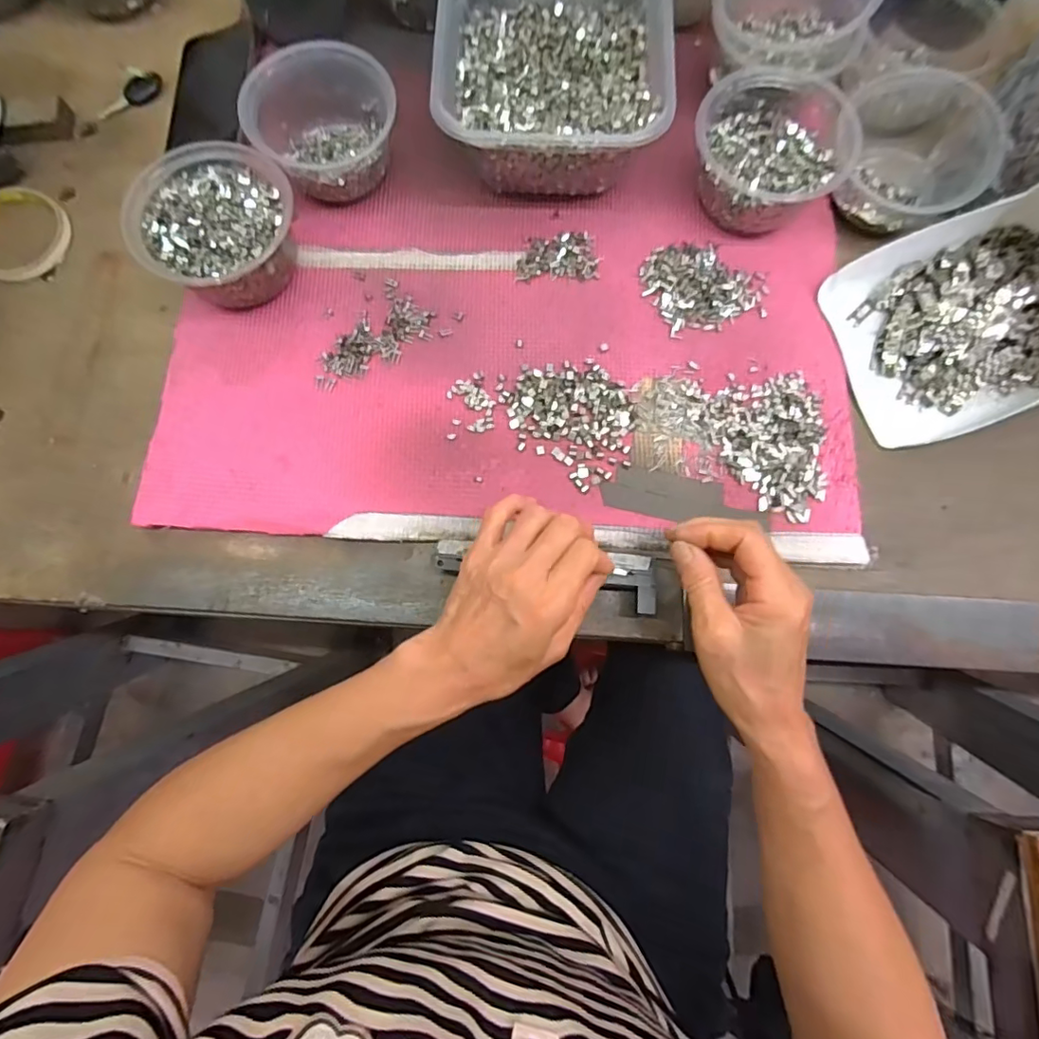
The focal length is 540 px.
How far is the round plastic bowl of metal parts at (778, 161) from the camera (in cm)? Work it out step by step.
Opposite edges: (695, 148), (861, 148)
Physical size: about 13.0 cm
Size in the image = 861 - 695 = 166 px
Distance from the camera = focal length * physical size / size in the image = 540 * 13.0 / 166 = 42.3 cm
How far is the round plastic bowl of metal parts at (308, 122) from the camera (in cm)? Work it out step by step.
Opposite edges: (323, 40), (323, 202)
Physical size: about 12.8 cm
Size in the image = 202 - 40 = 162 px
Distance from the camera = focal length * physical size / size in the image = 540 * 12.8 / 162 = 42.7 cm
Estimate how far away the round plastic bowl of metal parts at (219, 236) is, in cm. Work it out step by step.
Opposite edges: (121, 225), (291, 225)
Physical size: about 13.1 cm
Size in the image = 291 - 121 = 170 px
Distance from the camera = focal length * physical size / size in the image = 540 * 13.1 / 170 = 41.6 cm
